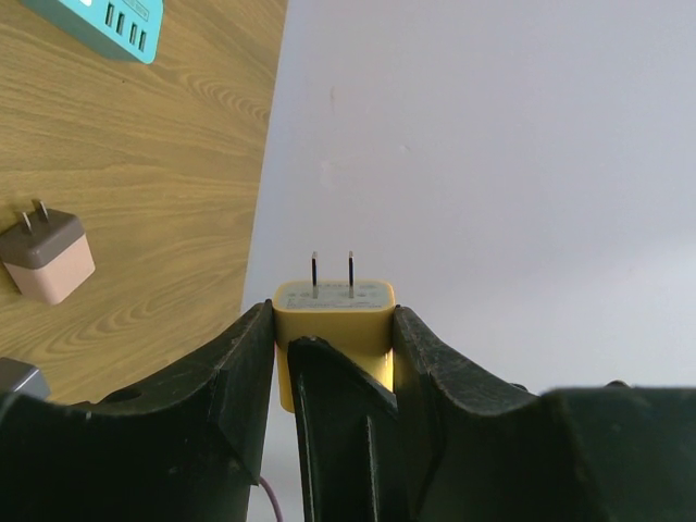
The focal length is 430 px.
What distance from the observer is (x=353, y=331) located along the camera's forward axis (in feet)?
0.45

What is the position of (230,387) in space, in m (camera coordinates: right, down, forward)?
(-0.026, 0.026, 0.092)

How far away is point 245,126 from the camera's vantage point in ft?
1.76

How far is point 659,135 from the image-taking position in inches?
22.45

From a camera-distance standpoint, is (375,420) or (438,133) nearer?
(375,420)

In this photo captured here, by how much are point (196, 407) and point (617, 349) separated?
2.321 ft

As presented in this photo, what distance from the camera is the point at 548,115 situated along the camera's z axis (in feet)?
1.93

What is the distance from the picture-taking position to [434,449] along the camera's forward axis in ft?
0.25

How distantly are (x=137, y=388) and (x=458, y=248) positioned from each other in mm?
595

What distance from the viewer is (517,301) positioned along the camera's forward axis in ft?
2.10

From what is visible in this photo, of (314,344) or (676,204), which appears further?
(676,204)

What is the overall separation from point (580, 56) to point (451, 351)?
0.63 meters

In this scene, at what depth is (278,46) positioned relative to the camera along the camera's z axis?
0.59 meters

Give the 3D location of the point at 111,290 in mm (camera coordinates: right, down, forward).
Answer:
(-198, 20, 348)

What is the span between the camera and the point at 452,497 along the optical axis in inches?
2.69

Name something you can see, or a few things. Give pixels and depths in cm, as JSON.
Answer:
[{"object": "plug", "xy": [332, 307], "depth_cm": 13.8}]

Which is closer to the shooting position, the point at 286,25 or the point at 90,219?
the point at 90,219
